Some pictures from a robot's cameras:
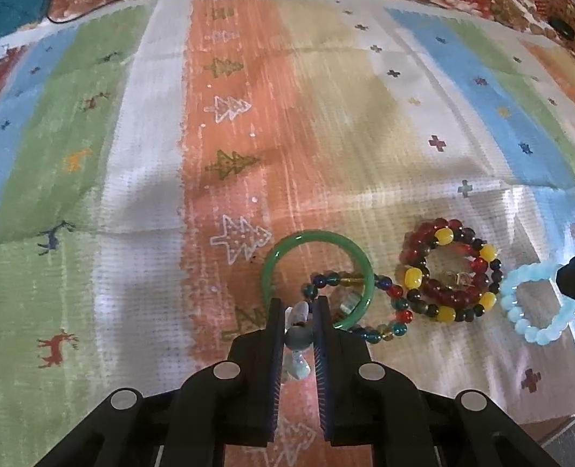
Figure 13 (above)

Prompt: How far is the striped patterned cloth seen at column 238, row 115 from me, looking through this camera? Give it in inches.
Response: 11.2 inches.

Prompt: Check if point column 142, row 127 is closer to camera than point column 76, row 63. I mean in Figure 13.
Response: Yes.

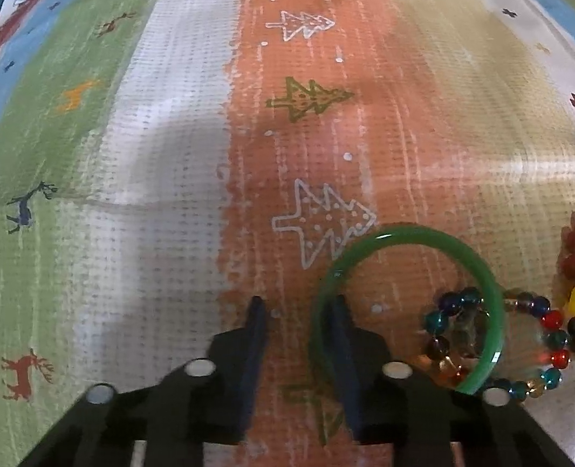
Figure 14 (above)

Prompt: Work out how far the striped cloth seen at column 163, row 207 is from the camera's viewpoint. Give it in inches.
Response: It's roughly 5.2 inches from the lens.

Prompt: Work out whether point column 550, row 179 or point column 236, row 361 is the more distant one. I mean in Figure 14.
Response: Point column 550, row 179 is farther.

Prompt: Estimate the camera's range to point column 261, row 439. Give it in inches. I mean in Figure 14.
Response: Depth: 3.9 inches.

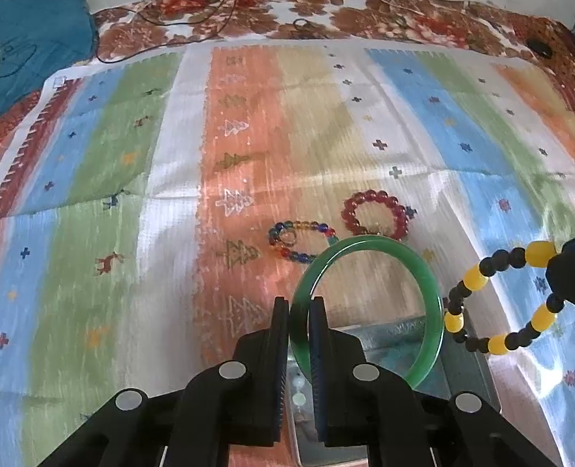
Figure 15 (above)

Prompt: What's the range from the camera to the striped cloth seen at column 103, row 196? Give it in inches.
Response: Roughly 14.1 inches.

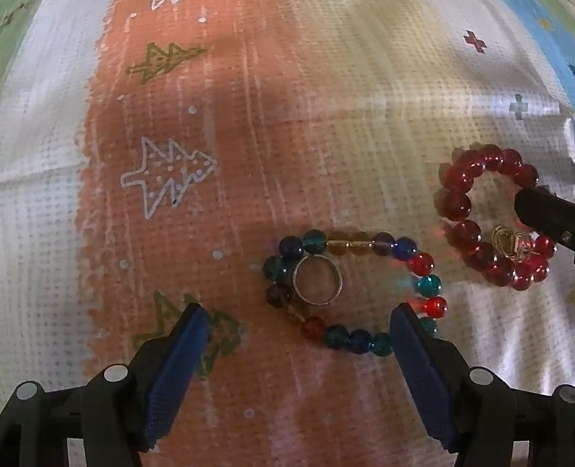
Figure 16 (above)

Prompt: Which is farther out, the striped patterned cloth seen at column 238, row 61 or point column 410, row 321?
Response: Looks like the striped patterned cloth seen at column 238, row 61.

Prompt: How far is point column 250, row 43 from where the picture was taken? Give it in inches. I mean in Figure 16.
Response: Point column 250, row 43 sits about 5.9 inches away.

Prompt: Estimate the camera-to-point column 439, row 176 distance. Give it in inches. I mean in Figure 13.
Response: Estimated at 10.4 inches.

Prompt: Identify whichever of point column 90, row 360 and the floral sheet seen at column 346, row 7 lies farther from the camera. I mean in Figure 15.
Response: My answer is the floral sheet seen at column 346, row 7.

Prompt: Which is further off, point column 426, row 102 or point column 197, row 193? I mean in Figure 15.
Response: Point column 426, row 102, it's more distant.

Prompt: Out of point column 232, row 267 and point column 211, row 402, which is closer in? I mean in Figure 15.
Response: Point column 211, row 402 is closer to the camera.

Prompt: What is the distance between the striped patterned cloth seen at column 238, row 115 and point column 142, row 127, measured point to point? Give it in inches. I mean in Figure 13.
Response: Roughly 3.5 inches.

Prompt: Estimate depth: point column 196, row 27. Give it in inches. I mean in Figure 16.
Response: Maybe 6.0 inches.

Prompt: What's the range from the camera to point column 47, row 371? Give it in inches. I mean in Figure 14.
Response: Approximately 4.1 inches.

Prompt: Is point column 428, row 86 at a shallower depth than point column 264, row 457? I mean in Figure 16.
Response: No.

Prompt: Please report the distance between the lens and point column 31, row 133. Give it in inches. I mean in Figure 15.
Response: 18.1 inches.

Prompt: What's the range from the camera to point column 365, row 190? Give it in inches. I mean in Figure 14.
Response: Depth: 5.3 inches.

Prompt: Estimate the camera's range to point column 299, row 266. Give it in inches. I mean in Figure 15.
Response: Roughly 12.5 inches.

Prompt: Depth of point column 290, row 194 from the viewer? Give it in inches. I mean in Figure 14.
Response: Its depth is about 5.3 inches.

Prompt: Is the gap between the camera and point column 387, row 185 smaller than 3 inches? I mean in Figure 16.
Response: No.

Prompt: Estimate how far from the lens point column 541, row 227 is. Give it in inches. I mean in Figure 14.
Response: The depth is 4.9 inches.

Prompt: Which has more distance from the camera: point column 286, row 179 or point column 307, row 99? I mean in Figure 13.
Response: Point column 307, row 99 lies farther out.

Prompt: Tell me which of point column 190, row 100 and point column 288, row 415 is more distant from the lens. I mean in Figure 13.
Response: Point column 190, row 100 is the farther one.

